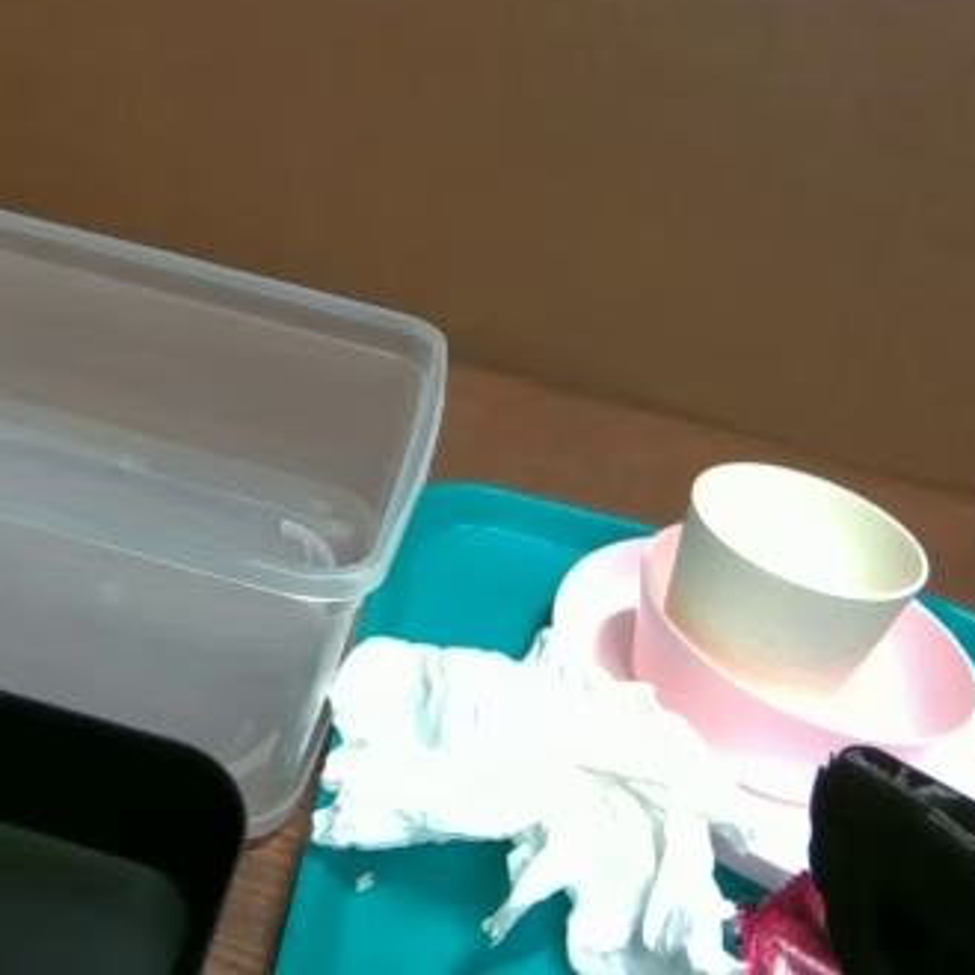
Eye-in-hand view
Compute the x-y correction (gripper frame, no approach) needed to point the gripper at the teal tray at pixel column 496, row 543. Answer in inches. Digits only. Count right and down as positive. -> (2.5, 6.5)
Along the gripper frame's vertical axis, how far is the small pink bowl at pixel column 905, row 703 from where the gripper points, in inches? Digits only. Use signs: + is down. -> 5.7
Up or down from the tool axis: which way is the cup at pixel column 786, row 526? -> down
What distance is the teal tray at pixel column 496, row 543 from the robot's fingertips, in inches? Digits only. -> 14.0
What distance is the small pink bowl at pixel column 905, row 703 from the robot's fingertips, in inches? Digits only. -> 11.5
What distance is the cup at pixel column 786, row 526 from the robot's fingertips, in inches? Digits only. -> 11.5
